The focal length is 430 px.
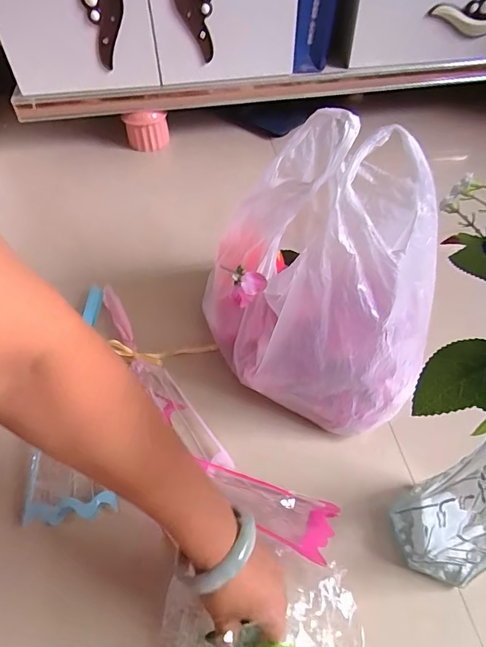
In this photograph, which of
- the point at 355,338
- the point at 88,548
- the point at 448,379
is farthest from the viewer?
the point at 88,548

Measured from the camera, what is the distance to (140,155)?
3.061 ft

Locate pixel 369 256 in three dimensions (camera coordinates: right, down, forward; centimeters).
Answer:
(11.2, -5.9, 37.7)

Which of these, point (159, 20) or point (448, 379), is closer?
point (448, 379)

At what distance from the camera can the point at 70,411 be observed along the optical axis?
0.266 metres

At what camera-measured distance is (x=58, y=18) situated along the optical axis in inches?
28.86

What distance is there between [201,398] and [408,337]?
269 mm

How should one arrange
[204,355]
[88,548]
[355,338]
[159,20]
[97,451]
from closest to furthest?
[97,451] → [355,338] → [88,548] → [204,355] → [159,20]

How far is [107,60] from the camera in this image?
30.83 inches

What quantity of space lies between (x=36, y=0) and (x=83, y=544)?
0.846m

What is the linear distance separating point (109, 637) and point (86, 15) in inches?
35.10

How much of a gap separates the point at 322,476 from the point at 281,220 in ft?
0.939

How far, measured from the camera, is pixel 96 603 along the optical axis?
0.423 meters

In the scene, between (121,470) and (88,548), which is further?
(88,548)

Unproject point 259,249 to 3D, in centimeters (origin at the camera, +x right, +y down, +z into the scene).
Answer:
(1.8, -8.1, 46.4)

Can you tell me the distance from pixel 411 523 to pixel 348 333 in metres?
0.214

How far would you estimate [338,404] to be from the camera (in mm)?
470

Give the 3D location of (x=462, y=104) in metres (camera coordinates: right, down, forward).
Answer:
(0.484, -0.482, 0.942)

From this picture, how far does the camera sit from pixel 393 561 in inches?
17.10

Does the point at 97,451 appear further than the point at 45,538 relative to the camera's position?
No

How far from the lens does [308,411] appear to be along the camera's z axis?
500mm

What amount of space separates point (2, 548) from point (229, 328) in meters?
0.345

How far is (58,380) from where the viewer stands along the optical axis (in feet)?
0.851
